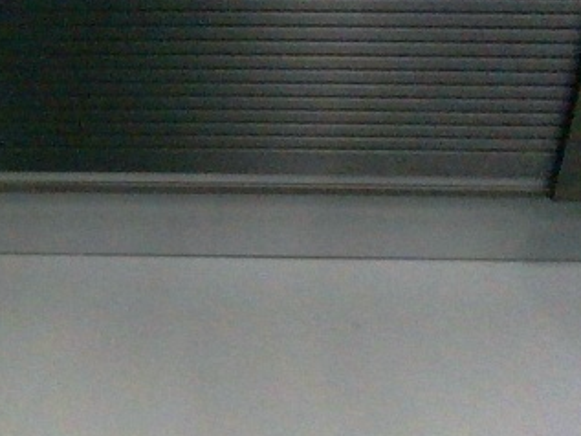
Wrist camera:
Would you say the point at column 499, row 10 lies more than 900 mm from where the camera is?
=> Yep.
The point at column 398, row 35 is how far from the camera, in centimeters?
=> 124.7 cm.
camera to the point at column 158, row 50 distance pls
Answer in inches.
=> 47.8 in.
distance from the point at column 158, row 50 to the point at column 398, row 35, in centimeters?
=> 38.6 cm.
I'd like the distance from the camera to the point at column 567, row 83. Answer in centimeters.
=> 127.0 cm.
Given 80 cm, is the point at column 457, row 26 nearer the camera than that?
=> Nope.
